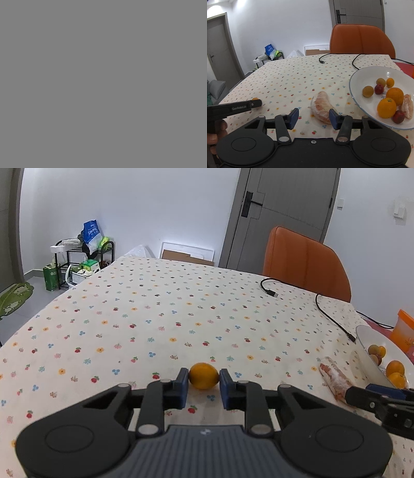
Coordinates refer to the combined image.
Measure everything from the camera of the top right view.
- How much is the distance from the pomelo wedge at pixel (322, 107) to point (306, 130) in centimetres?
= 5.2
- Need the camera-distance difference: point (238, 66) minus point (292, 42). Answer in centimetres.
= 44.7
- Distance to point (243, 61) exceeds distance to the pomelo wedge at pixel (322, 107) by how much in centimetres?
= 214.8
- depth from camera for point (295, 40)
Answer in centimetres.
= 171.6
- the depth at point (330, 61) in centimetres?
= 40.6
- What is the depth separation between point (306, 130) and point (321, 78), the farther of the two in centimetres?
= 13.6
